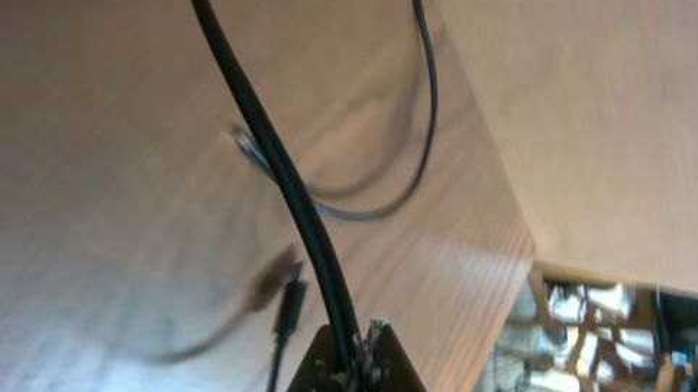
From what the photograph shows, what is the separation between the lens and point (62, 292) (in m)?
0.180

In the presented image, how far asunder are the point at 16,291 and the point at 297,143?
14.2 cm

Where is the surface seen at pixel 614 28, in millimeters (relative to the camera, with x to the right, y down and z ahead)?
(151, -96, 269)

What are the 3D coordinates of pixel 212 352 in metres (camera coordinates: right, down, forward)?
(-0.067, 0.077, 0.227)

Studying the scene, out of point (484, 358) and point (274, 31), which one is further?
point (484, 358)

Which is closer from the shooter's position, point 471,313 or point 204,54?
point 204,54

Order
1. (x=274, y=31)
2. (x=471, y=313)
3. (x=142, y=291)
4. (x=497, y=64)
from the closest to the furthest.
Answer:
(x=142, y=291)
(x=274, y=31)
(x=497, y=64)
(x=471, y=313)

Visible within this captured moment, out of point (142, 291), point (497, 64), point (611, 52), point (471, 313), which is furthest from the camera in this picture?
point (471, 313)

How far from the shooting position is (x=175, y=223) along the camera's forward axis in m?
0.210

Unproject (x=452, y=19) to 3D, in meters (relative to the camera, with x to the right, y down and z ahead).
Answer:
(0.072, -0.122, 0.328)

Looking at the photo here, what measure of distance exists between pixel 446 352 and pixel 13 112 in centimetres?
33.0

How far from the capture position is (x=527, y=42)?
1.009 ft

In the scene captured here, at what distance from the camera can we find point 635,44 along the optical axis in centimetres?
26.9

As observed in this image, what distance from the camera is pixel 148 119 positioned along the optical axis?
0.197 meters

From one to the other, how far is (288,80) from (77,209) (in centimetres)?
11.9

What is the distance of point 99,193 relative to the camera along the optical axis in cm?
18.6

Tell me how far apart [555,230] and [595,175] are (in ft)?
0.299

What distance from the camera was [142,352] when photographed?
204 mm

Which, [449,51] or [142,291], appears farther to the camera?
[449,51]

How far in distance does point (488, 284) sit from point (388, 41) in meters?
0.233

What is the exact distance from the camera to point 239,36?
0.225 metres

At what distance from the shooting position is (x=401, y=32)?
1.005 feet

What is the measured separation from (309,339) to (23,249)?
15.4 cm
